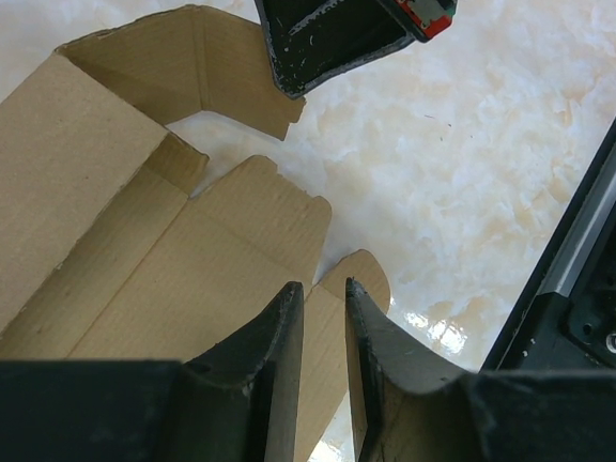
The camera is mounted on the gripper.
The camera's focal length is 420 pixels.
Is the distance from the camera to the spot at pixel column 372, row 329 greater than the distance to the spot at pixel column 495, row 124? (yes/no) no
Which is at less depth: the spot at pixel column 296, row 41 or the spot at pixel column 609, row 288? the spot at pixel column 296, row 41
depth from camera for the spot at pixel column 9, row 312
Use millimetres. 135 mm
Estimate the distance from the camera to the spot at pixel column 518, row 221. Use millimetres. 289 mm
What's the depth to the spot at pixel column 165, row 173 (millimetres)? 248 mm
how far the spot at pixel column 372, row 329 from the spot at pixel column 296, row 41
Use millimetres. 120 mm
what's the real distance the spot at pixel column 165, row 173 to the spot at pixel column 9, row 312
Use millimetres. 129 mm
